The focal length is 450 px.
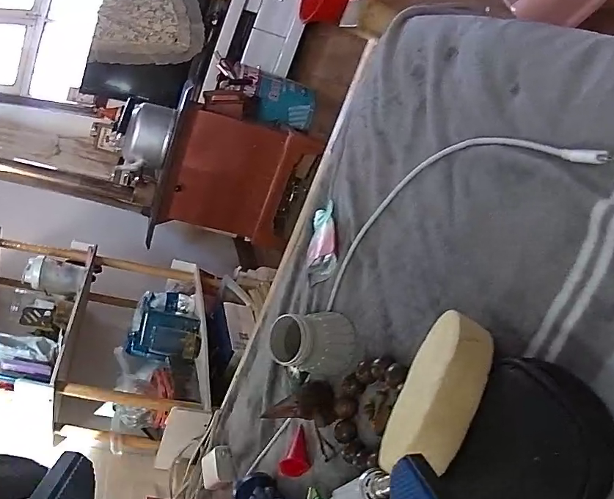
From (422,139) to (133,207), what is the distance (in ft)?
4.49

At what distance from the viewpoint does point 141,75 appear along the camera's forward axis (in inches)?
79.95

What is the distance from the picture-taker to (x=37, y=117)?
2052 millimetres

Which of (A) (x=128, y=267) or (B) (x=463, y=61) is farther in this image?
(A) (x=128, y=267)

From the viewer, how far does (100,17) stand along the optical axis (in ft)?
5.94

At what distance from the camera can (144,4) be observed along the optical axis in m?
1.83

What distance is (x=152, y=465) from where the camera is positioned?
2.748ft

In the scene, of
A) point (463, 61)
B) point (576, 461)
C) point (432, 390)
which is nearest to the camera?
point (576, 461)

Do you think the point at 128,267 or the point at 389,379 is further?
the point at 128,267

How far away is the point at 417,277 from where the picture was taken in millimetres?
321

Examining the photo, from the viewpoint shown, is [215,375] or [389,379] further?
[215,375]

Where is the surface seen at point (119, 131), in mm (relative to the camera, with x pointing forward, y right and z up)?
(1385, -604, 415)

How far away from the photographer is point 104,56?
1.90 m

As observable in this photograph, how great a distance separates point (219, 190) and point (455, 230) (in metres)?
1.29

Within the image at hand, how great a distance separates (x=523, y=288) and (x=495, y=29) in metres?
0.18

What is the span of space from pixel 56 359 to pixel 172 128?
901 mm

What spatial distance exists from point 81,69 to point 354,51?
146.0 centimetres

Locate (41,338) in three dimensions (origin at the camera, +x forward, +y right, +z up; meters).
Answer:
(0.789, -0.537, -0.167)

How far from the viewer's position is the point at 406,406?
0.24m

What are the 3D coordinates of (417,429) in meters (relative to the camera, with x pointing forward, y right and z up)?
(0.211, 0.058, -0.088)

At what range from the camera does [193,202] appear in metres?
1.49

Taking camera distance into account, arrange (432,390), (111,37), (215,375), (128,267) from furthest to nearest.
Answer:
(111,37)
(128,267)
(215,375)
(432,390)

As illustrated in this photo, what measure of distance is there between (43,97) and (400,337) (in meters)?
2.45
